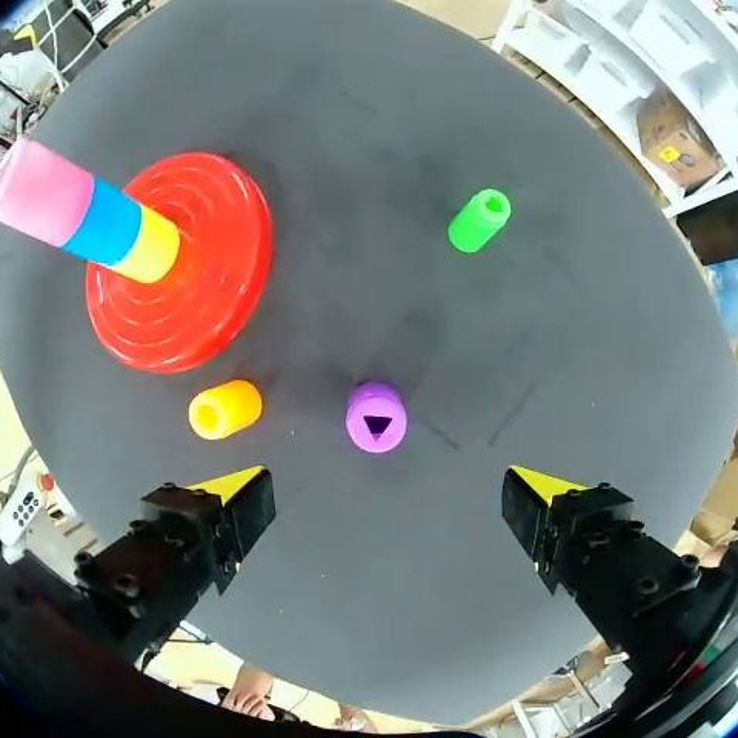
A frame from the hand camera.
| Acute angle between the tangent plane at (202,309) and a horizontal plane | 4 deg |
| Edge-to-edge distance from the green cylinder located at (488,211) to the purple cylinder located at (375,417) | 11 cm |
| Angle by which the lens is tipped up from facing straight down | 3 deg |
